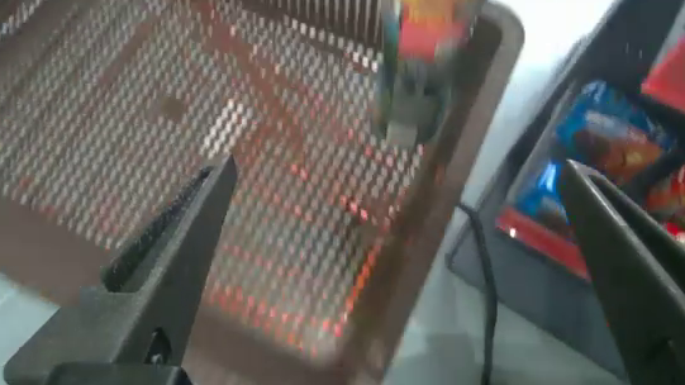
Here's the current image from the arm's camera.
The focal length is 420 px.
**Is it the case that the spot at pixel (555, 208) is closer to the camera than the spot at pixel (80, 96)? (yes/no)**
no

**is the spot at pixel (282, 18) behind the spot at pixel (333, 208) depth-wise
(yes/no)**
yes

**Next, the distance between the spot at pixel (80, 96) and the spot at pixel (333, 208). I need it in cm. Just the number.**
27.4

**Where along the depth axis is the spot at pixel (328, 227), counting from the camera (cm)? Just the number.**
36.2

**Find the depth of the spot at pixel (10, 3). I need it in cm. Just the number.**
45.2

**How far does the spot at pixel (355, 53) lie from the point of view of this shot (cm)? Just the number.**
41.0

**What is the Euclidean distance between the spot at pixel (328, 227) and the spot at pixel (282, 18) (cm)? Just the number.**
22.5

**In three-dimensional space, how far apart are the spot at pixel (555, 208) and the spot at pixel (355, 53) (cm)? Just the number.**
36.5

